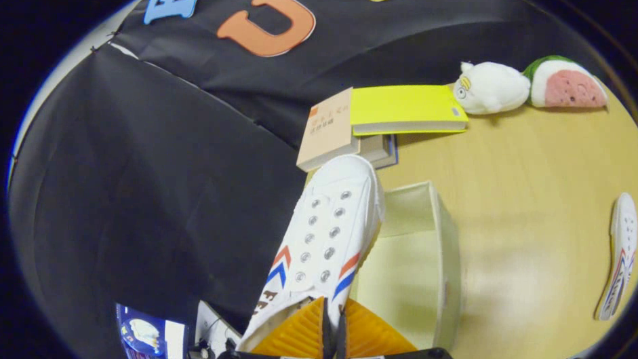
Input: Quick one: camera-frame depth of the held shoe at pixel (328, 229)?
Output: 5.9in
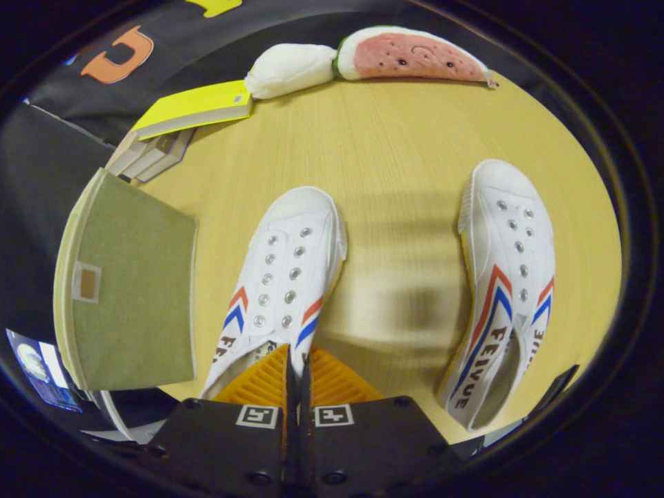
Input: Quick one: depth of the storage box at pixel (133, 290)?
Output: 6.2in
